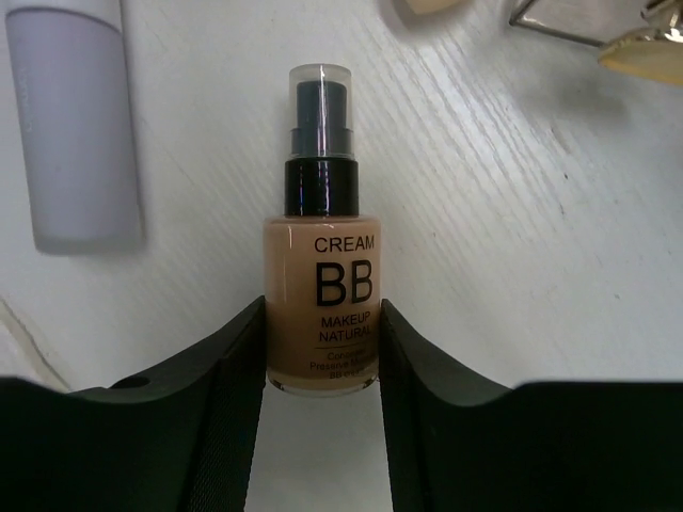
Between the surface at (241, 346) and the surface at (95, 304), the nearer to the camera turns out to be the surface at (241, 346).
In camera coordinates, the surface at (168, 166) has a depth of 15.1cm.
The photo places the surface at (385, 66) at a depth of 14.3cm.
